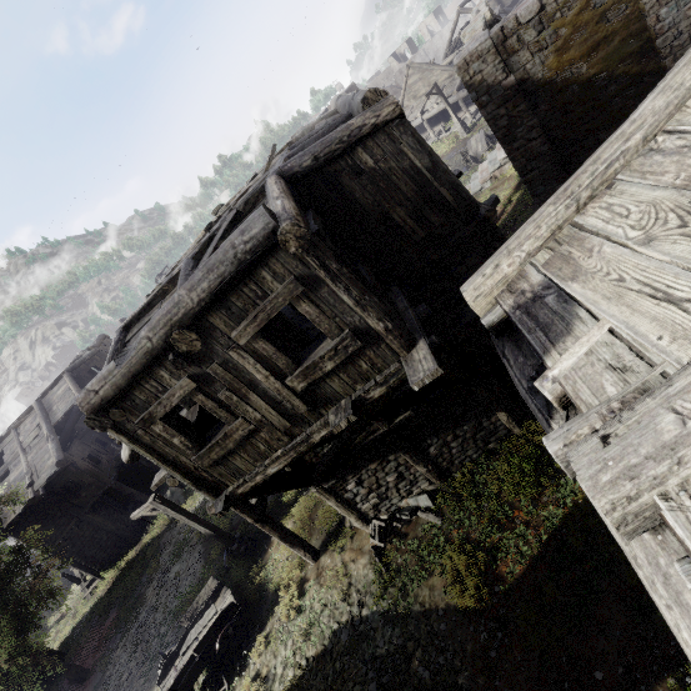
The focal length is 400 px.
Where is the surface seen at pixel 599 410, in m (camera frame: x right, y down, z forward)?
(1.27, 0.32, 2.05)

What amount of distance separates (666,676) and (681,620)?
225 inches

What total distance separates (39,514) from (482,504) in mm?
25350

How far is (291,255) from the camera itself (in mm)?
5440

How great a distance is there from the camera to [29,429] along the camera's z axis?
2479 centimetres

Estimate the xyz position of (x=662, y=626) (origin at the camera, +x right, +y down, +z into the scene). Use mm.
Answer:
(4392, 3878, 5790)

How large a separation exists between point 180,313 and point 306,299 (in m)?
1.81

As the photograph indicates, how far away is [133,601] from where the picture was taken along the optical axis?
19848mm

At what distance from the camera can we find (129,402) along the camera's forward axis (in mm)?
6453

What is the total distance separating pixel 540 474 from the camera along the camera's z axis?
877 centimetres

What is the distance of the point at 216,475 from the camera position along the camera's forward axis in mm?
7324

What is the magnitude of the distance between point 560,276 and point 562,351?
70 centimetres

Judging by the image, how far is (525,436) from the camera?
9.71 metres

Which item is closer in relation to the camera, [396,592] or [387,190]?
[387,190]

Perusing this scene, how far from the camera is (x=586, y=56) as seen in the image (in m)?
12.1

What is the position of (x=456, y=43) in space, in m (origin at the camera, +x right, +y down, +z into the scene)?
(11.90, -32.53, 41.81)

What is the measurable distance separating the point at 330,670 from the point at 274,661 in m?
2.35

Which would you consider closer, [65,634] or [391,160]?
[391,160]

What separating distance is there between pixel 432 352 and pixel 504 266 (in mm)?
2543

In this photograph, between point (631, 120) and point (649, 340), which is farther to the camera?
point (631, 120)

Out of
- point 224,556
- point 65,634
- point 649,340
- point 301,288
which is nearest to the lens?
point 649,340

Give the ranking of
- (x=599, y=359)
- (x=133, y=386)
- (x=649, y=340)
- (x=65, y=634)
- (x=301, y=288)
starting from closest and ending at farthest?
(x=649, y=340) < (x=599, y=359) < (x=301, y=288) < (x=133, y=386) < (x=65, y=634)

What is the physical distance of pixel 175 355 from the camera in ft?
19.6
